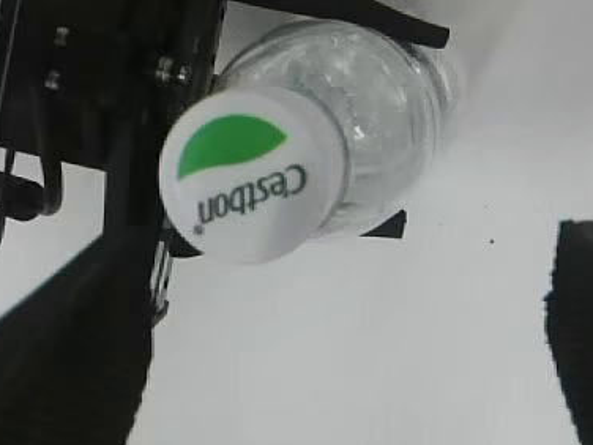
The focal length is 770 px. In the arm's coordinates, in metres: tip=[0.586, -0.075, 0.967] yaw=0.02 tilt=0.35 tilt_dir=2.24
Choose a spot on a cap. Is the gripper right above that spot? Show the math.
Cap: at (248, 174)
Going straight down, the gripper lands at: (426, 152)
Error right in the picture ≈ -0.024 m
Error up in the picture ≈ 0.011 m (measured in the arm's xy plane; from this camera angle, the point appears below the landing spot)
Picture right, in the arm's axes = (cos(yaw), sin(yaw)) = (cos(0.02), sin(0.02)) = (1.000, 0.020)
Picture up, in the arm's axes = (-sin(yaw), cos(yaw)) = (-0.020, 1.000)
Move = error right · picture right + error up · picture up = -0.024 · (1.000, 0.020) + 0.011 · (-0.020, 1.000) = (-0.024, 0.011) m
New position = tip + move = (0.586, -0.075) + (-0.024, 0.011) = (0.562, -0.064) m
Length of the move = √((-0.024)² + 0.011²) = 0.026 m
Lined up (within 0.02 m)? 0.026 ≥ 0.02, so no
